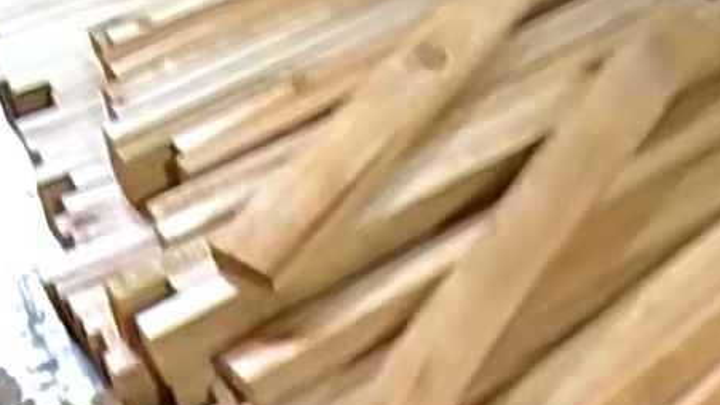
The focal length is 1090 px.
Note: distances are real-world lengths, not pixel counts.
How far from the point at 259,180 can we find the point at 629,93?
0.853 ft

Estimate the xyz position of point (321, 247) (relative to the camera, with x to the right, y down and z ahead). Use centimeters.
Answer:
(-2.3, 2.8, 67.4)

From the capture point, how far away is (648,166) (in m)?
0.732

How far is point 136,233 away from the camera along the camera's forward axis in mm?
758

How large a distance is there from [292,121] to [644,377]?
0.293 metres

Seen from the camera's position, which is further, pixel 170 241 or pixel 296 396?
pixel 170 241

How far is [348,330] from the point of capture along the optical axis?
0.654 m

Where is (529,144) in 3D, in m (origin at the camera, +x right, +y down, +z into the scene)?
(0.113, -0.039, 0.723)

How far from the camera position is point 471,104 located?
29.86 inches

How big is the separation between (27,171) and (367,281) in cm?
33.3

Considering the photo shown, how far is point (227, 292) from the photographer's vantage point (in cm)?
66.1

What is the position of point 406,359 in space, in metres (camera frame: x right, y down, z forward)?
(0.026, 0.089, 0.617)

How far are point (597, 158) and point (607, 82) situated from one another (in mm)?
77

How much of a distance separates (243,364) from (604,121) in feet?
0.928

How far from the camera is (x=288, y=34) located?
82.9 cm

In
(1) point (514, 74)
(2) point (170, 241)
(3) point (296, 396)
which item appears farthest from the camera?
(1) point (514, 74)

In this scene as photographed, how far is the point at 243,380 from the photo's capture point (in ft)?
2.067

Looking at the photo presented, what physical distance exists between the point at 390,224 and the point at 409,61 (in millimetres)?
127

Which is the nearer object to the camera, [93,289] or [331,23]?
[93,289]

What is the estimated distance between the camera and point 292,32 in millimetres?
830

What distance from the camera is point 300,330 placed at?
66.0 cm

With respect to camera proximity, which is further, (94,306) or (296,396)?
(94,306)

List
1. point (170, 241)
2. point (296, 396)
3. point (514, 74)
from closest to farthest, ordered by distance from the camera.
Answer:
point (296, 396), point (170, 241), point (514, 74)
